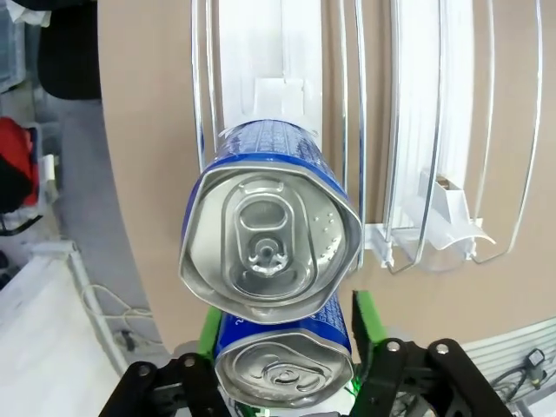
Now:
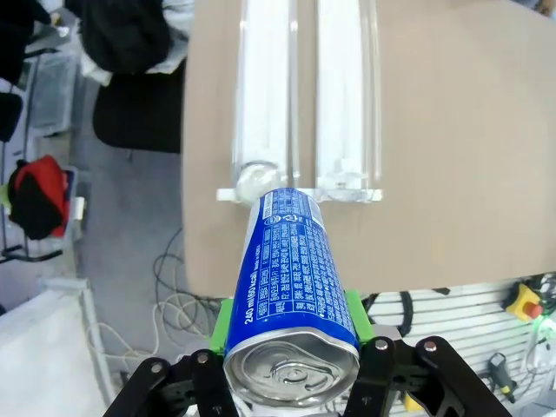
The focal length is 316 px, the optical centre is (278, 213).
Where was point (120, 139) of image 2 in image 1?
[73, 89]
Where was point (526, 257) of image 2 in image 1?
out of view
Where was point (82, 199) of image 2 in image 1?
[51, 156]
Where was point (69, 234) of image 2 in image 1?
[44, 199]
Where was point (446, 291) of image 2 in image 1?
hidden
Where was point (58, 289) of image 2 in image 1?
[45, 254]
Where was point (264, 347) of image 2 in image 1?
moved
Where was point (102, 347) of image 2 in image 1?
[100, 309]
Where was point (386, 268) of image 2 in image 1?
[460, 323]
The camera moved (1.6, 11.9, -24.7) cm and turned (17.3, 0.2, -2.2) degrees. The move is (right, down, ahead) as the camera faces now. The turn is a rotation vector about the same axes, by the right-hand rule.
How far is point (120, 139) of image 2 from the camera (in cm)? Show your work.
In image 1: (73, 89)
Lens distortion: too large to triangulate
Estimated depth ≈ 96.2 cm
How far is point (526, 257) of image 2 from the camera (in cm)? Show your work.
In image 1: out of view, so can't triangulate
Estimated depth ≈ 48.8 cm
